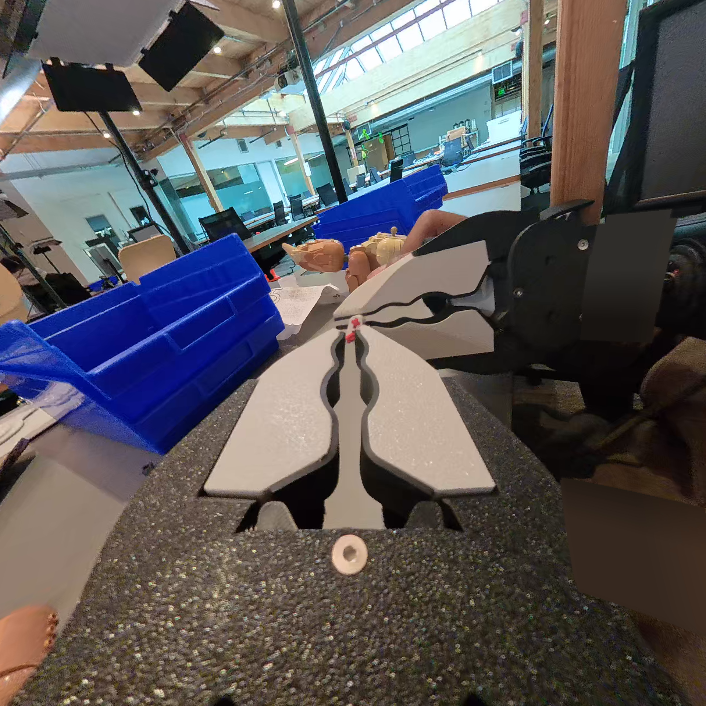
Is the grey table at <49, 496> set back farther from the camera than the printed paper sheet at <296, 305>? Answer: No.
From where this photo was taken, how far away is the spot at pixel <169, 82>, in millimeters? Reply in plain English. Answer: The spot at pixel <169, 82> sits 700 mm from the camera.
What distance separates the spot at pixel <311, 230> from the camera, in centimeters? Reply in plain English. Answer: The distance between the lens and the spot at pixel <311, 230> is 313.5 cm.
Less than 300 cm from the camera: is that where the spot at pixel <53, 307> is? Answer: Yes.
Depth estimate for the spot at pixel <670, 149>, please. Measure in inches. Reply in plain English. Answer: The spot at pixel <670, 149> has a depth from the camera of 20.4 in.
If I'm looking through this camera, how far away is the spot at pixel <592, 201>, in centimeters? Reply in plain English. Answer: The camera is separated from the spot at pixel <592, 201> by 122.8 cm.
